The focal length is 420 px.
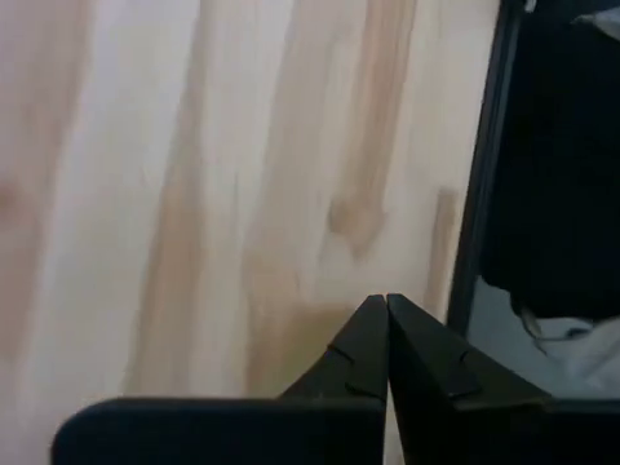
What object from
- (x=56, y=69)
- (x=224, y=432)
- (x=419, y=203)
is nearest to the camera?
(x=224, y=432)

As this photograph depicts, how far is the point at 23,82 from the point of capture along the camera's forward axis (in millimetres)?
197

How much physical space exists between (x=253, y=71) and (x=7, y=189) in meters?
0.128

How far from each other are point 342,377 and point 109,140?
0.617 feet

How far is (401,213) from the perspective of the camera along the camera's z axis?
0.260 m

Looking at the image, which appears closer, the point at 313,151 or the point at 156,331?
the point at 156,331

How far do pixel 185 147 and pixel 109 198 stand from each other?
4.3 cm

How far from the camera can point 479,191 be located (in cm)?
28.0

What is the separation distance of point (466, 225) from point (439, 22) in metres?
0.134

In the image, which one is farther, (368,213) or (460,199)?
(460,199)

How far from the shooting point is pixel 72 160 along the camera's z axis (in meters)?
0.204

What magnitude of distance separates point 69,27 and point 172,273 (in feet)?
0.402

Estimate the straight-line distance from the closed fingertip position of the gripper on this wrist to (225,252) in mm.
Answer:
136

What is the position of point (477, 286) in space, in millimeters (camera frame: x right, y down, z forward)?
(118, 38, 284)

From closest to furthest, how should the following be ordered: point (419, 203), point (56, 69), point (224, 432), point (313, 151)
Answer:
point (224, 432)
point (56, 69)
point (313, 151)
point (419, 203)

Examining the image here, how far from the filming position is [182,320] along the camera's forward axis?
22.2 cm

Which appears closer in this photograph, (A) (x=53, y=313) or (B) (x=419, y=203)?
(A) (x=53, y=313)

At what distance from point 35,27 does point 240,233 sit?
5.08 inches

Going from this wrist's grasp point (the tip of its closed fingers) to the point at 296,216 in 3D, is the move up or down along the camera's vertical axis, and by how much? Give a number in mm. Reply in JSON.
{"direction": "up", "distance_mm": 29}

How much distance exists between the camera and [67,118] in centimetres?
20.3

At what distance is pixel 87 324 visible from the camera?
0.208 m

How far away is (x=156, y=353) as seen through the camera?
21.8 centimetres

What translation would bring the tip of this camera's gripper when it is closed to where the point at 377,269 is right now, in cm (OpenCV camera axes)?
(2.2, 0.3, 14.8)

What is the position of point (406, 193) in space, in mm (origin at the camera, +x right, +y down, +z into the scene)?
(61, -25, 261)

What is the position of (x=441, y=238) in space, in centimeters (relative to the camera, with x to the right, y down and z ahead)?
(8.7, 0.4, 27.0)

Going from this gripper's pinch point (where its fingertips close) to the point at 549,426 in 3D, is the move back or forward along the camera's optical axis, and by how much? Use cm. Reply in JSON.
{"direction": "back", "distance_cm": 7.3}

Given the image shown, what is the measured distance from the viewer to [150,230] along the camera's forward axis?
215mm
